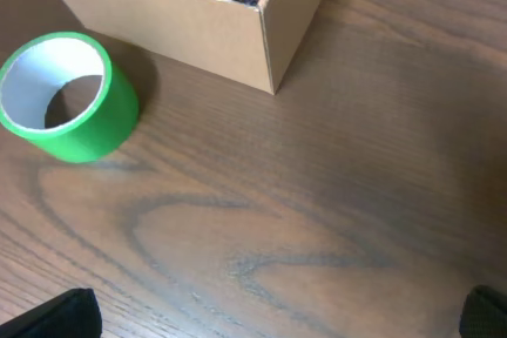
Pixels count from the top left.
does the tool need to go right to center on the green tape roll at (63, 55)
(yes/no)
No
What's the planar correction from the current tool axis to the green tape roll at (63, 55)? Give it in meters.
Left 0.173 meters, up 0.034 meters
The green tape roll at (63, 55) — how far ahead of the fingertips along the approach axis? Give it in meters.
0.242 meters
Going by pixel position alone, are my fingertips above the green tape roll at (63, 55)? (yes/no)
No
